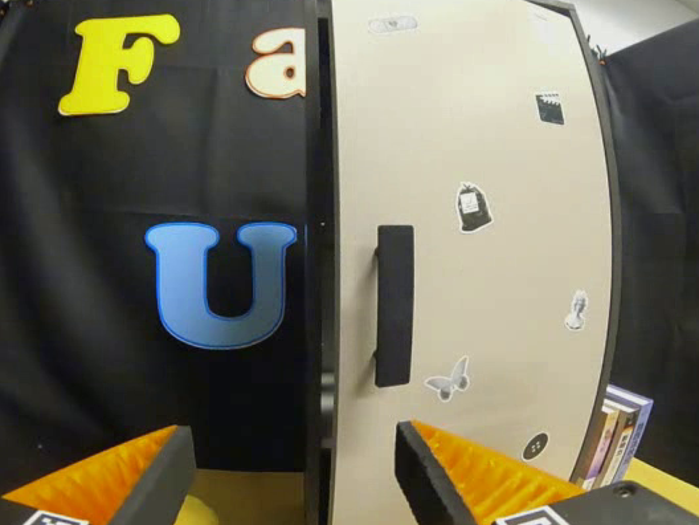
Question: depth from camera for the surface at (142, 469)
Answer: 4.4 inches

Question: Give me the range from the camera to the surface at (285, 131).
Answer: 33.8 inches

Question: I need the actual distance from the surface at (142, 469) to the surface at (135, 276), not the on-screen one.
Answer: 30.3 inches

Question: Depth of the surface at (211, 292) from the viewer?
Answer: 32.5 inches

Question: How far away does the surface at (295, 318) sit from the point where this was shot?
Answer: 33.7 inches

